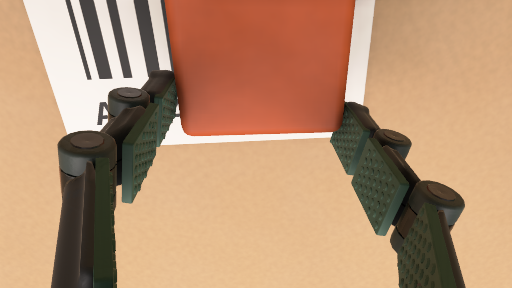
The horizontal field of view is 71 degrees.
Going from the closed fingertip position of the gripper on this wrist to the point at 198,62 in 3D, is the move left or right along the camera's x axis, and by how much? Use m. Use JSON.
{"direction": "left", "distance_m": 0.027}

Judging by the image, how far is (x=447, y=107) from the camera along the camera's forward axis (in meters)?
0.241

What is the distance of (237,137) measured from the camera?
246mm

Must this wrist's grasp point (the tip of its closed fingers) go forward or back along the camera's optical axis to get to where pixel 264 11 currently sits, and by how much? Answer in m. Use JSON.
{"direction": "back", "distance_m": 0.020}

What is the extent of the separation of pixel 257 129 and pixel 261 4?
0.191ft

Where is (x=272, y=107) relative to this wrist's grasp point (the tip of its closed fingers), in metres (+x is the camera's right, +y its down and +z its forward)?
(0.006, -0.008, 0.001)

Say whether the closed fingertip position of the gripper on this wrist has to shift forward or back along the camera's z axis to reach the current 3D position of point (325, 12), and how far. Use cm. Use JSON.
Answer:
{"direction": "back", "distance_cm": 2.0}

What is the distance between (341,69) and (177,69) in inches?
2.94

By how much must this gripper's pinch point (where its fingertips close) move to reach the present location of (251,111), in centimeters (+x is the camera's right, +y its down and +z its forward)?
(-0.4, -0.6, 0.1)

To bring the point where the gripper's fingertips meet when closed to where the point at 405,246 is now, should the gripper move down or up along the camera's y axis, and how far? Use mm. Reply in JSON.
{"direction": "down", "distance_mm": 44}

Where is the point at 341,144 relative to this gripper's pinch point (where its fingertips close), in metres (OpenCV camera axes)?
(0.041, 0.010, 0.008)

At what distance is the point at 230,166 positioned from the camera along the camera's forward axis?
0.259m

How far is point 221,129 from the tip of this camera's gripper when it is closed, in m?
0.020

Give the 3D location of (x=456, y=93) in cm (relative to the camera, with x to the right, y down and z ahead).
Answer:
(13.3, -3.3, 23.6)

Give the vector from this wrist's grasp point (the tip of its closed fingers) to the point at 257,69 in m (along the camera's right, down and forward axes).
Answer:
(-0.001, -0.024, -0.008)

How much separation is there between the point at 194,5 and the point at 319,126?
8.0 centimetres

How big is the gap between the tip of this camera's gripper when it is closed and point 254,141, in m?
0.080

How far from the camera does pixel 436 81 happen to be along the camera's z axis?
23.2 cm

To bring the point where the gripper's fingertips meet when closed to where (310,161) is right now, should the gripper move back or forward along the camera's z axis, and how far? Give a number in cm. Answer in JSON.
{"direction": "forward", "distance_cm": 8.9}

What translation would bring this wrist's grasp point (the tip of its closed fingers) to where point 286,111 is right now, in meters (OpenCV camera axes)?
(0.013, -0.006, 0.002)
